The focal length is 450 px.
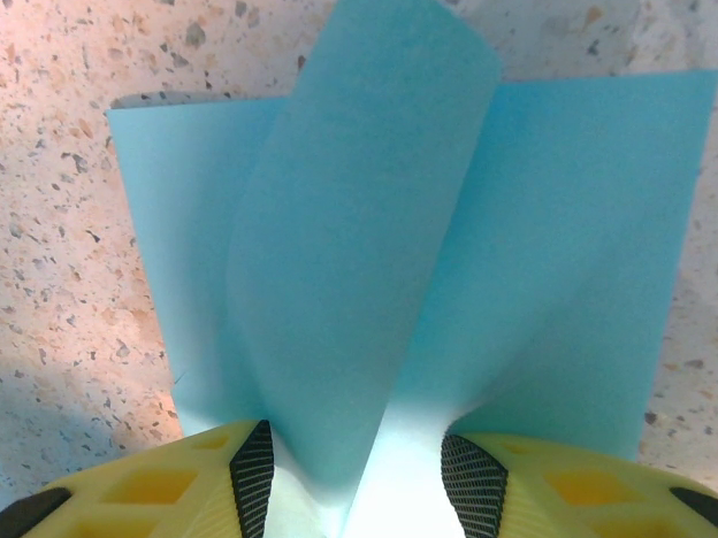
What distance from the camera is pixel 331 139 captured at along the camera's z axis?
7.2cm

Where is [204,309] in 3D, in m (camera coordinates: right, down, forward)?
(-0.032, 0.008, 0.092)

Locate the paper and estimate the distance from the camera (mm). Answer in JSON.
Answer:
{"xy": [359, 224], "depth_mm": 76}

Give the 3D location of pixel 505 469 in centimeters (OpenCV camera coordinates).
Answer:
(2.2, 3.0, 6.7)

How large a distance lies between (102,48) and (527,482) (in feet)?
0.32

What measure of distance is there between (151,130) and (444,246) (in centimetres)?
5.6

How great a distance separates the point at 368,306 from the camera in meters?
0.08

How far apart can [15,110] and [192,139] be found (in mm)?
40

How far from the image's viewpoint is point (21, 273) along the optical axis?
4.13 inches

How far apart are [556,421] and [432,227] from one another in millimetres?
42

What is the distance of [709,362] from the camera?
69 millimetres

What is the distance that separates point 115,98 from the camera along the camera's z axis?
0.265ft

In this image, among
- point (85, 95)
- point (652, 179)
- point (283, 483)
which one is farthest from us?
point (283, 483)

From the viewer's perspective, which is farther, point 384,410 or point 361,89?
point 384,410

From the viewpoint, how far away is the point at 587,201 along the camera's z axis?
0.07 metres

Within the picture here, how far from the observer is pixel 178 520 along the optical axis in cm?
5.5

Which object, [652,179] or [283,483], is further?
[283,483]

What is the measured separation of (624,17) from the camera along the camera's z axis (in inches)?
2.22
